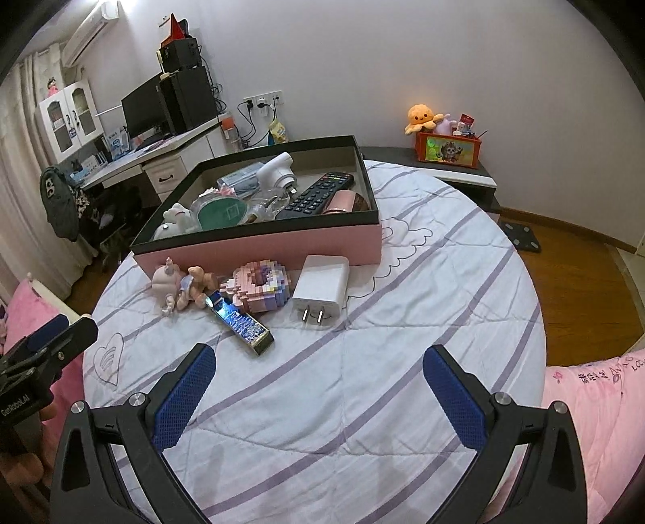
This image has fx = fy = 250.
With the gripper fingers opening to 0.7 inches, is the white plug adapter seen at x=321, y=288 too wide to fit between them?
Yep
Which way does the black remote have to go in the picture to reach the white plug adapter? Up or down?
down
